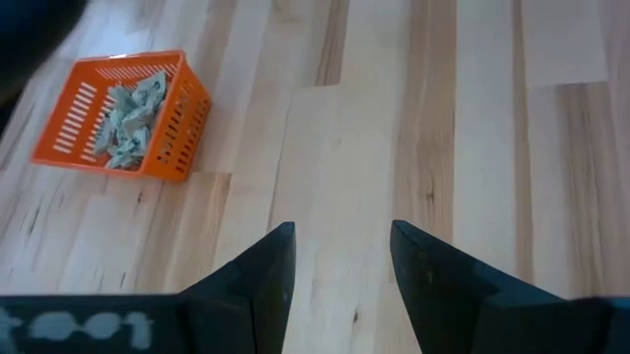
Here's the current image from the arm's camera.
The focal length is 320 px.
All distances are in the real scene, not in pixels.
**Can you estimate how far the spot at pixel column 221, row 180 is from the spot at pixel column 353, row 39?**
~16.9 cm

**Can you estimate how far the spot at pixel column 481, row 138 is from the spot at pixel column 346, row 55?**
~13.2 cm

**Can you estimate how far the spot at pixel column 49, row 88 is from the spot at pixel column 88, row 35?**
~9.0 cm

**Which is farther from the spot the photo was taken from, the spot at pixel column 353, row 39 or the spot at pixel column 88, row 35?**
the spot at pixel column 88, row 35

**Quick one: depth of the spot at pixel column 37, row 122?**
~42.0 cm

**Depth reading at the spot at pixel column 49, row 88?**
~43.7 cm

